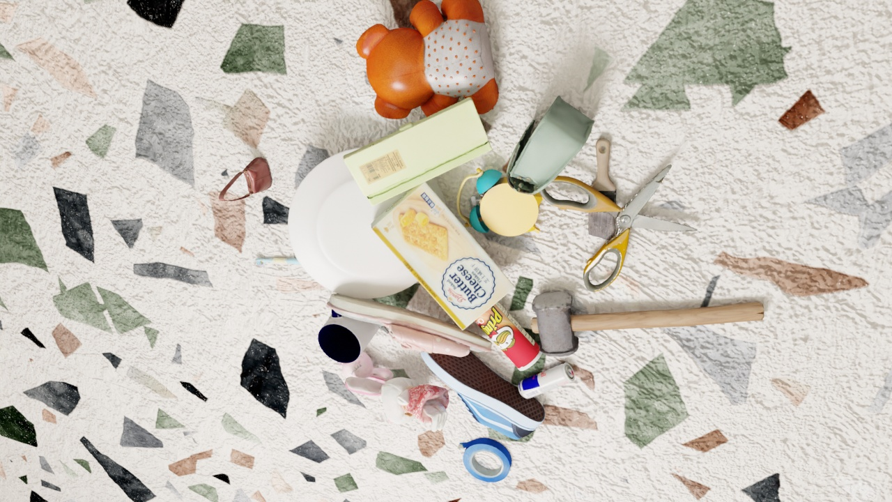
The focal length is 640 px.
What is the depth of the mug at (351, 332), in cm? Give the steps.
Opposite edges: (322, 327), (365, 347)
Actual size ≈ 8.2 cm
Apparent size = √((365 − 322)² + (347 − 327)²) = 47 px
Distance from the camera = focal length × actual size ÷ apparent size = 640 × 8.2 ÷ 47 = 111.7 cm
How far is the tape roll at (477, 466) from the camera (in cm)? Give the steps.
Opposite edges: (463, 460), (511, 460)
Actual size ≈ 9.1 cm
Apparent size = 511 − 463 = 48 px
Distance from the camera = focal length × actual size ÷ apparent size = 640 × 9.1 ÷ 48 = 121.3 cm
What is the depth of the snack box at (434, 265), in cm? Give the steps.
Opposite edges: (395, 201), (490, 309)
Actual size ≈ 21.2 cm
Apparent size = √((490 − 395)² + (309 − 201)²) = 144 px
Distance from the camera = focal length × actual size ÷ apparent size = 640 × 21.2 ÷ 144 = 94.2 cm
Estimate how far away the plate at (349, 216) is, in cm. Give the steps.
Opposite edges: (329, 156), (379, 298)
Actual size ≈ 22.7 cm
Apparent size = √((379 − 329)² + (298 − 156)²) = 151 px
Distance from the camera = focal length × actual size ÷ apparent size = 640 × 22.7 ÷ 151 = 96.2 cm
